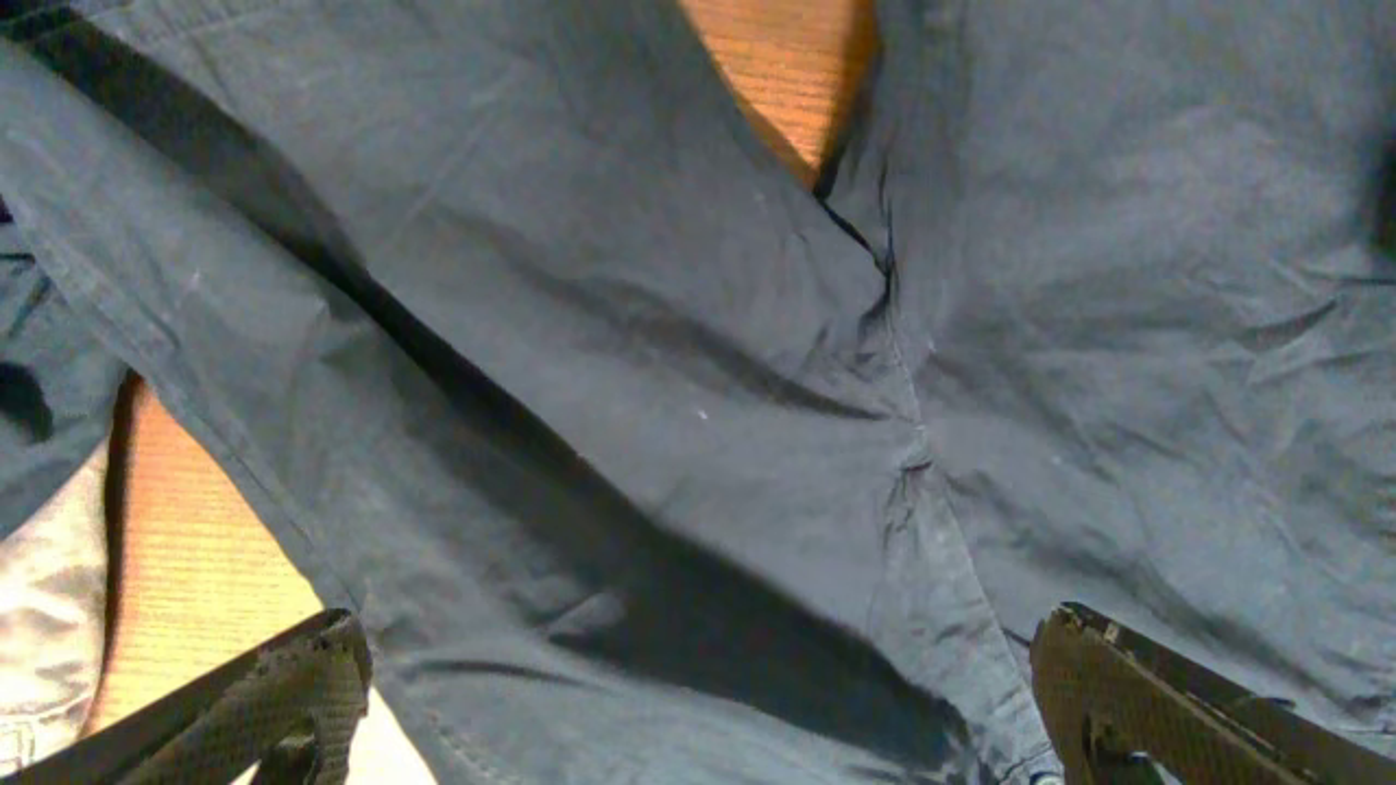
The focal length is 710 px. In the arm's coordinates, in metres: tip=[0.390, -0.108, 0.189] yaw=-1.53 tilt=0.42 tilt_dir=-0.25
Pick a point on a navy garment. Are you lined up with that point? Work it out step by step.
Navy garment: pixel (701, 437)
Spot straight below the gripper: (638, 450)
Offset right in the picture: about 0.025 m
Offset up in the picture: about 0.006 m
Picture right, in the arm's axes = (cos(yaw), sin(yaw)) = (cos(-1.53), sin(-1.53)) = (0.041, -0.999)
Picture up, in the arm's axes = (-sin(yaw), cos(yaw)) = (0.999, 0.041)
Move = offset right * picture right + offset up * picture up = 0.025 * (0.041, -0.999) + 0.006 * (0.999, 0.041) = (0.007, -0.025) m
New position = tip + move = (0.390, -0.108) + (0.007, -0.025) = (0.397, -0.133) m
Distance to move = sqrt(0.007^2 + (-0.025)^2) = 0.026 m
Lined up (within 0.02 m)? 0.026 >= 0.02, so no
